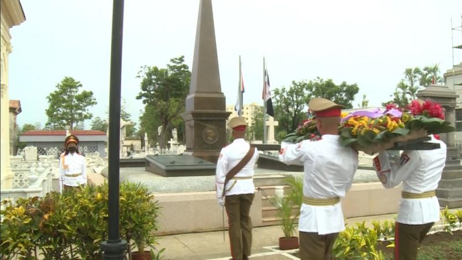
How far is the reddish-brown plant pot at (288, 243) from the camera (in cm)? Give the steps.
Edges: (278, 243), (298, 243)
True size ≈ 30.0 cm
Apparent size = 298 - 278 = 20 px
Focal length ≈ 430 px
Depth = focal length · true size / apparent size = 430 · 30.0 / 20 = 645.0 cm
